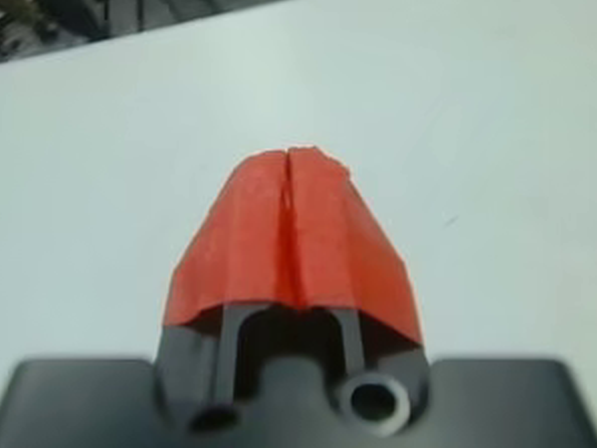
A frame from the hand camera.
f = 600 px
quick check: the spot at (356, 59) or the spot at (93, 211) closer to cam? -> the spot at (93, 211)
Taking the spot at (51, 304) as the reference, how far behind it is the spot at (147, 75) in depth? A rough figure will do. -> 26 cm
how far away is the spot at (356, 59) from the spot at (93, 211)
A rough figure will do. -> 22 cm
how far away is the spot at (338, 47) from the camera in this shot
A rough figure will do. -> 48 cm
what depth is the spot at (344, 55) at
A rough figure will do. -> 46 cm
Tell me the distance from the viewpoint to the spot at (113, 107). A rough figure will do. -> 51 cm
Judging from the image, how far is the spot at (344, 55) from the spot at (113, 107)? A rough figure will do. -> 20 cm
